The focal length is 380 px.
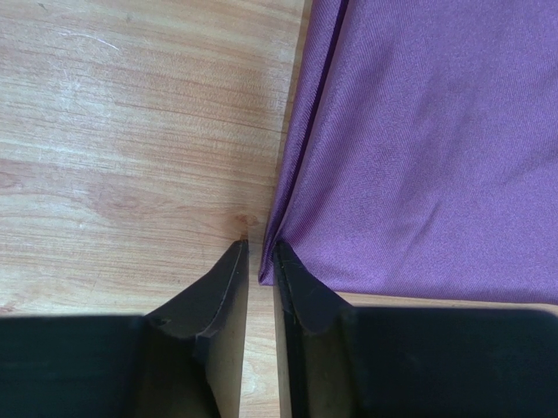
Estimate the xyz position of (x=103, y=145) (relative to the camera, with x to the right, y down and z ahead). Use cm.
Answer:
(-6.0, -2.2, 12.4)

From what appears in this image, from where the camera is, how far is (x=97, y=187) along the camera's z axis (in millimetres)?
130

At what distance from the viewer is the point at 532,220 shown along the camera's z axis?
166mm

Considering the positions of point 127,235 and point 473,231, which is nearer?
point 127,235

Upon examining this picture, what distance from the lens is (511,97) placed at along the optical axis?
0.138m

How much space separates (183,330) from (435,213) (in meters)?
0.119

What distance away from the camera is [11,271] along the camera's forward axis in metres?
0.139

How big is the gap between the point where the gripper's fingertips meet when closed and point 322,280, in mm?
30

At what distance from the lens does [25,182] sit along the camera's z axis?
12.5 cm

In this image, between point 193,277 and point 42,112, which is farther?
point 193,277

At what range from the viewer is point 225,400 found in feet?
0.253

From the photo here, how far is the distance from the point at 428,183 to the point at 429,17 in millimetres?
59

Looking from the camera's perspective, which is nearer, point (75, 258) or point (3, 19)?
point (3, 19)

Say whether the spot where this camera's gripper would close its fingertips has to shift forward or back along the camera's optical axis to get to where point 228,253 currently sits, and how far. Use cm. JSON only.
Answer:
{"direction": "back", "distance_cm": 2.0}

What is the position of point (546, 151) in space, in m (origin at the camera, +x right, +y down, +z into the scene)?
(0.105, -0.023, 0.151)

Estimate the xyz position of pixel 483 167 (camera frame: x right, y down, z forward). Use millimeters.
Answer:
(80, -16, 149)

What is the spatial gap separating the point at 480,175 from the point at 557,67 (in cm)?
4.4

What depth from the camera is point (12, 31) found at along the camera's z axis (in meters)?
0.106

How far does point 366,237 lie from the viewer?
15.2 cm

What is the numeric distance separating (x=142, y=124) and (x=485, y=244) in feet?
0.486

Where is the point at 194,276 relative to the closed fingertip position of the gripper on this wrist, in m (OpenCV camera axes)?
(-0.027, 0.011, 0.004)

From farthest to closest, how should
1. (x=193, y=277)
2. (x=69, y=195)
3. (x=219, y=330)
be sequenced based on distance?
1. (x=193, y=277)
2. (x=69, y=195)
3. (x=219, y=330)

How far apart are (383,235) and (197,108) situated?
0.087m

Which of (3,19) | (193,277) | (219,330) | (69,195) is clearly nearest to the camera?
(219,330)

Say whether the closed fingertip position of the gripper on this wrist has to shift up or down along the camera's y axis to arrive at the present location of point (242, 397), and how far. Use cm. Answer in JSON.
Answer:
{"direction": "down", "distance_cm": 8.0}

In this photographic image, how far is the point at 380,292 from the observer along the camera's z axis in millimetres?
165

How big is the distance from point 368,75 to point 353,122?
0.016 metres
